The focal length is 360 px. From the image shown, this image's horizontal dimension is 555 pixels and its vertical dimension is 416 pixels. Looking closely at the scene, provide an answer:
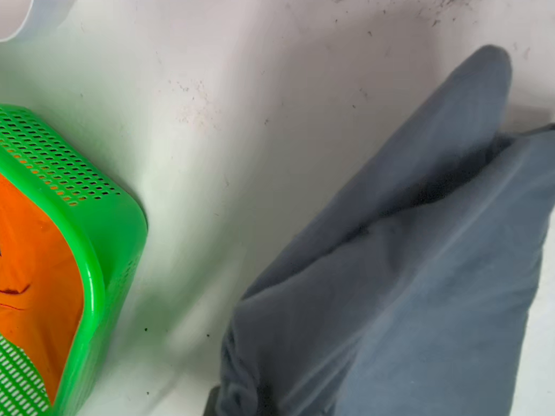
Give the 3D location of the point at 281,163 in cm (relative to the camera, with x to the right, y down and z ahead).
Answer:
(0.1, -3.0, 25.6)

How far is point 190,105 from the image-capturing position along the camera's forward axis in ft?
0.888

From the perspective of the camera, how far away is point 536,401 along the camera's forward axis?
0.237 meters

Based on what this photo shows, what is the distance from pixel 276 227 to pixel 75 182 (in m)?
0.168

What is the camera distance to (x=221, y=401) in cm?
8.6

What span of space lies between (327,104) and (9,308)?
1.378ft

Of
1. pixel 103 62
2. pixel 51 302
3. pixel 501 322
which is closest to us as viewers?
pixel 501 322

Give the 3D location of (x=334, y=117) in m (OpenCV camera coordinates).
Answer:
(0.035, -0.053, 0.233)

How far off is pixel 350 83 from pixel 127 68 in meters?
0.182

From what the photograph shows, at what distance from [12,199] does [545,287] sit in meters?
0.411

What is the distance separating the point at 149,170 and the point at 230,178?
8.3 centimetres

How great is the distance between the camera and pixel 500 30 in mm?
190

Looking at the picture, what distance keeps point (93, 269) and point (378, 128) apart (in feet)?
0.659

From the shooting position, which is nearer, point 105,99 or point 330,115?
point 330,115

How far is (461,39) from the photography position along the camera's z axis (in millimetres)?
198

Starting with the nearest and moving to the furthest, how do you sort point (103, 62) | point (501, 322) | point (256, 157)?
point (501, 322), point (256, 157), point (103, 62)

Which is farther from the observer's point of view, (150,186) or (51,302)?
(51,302)

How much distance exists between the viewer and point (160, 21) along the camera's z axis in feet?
0.854

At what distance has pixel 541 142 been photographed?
7.20 inches

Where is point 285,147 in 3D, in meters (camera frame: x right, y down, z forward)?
(0.004, -0.039, 0.252)

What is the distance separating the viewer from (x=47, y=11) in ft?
0.807

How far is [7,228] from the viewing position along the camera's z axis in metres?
0.338

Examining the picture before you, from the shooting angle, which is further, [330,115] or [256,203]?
[256,203]
